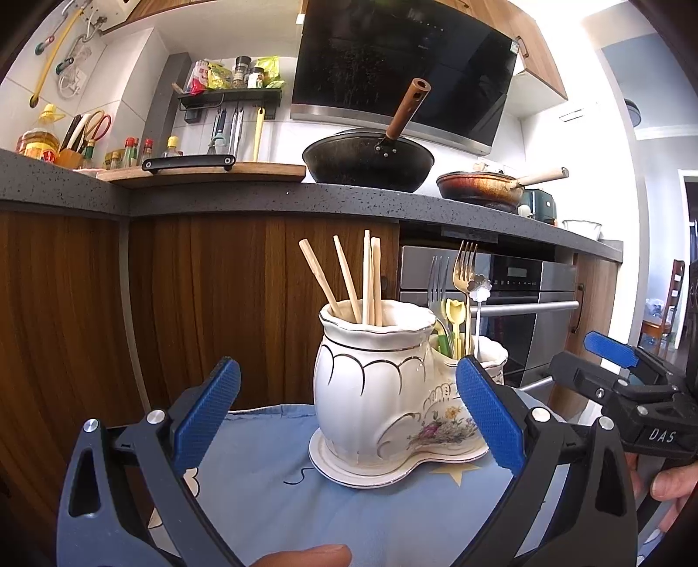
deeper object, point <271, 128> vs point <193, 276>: Point <271, 128>
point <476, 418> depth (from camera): 84 mm
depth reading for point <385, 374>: 159 mm
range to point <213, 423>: 78 mm
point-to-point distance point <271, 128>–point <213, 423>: 1035 mm
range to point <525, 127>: 1058 mm
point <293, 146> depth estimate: 890 mm
